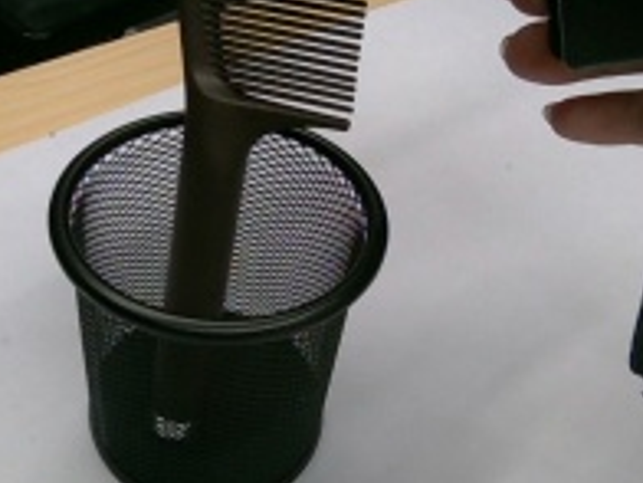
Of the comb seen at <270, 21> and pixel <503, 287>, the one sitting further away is pixel <503, 287>.
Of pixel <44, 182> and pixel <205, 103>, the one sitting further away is pixel <44, 182>.
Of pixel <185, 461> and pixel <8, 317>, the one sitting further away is pixel <8, 317>.
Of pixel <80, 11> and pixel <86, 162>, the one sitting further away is pixel <80, 11>.
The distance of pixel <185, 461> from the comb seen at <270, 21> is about 12.9 cm.
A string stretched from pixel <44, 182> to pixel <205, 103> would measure 17.6 cm.
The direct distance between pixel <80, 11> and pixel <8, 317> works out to 79.1 cm.
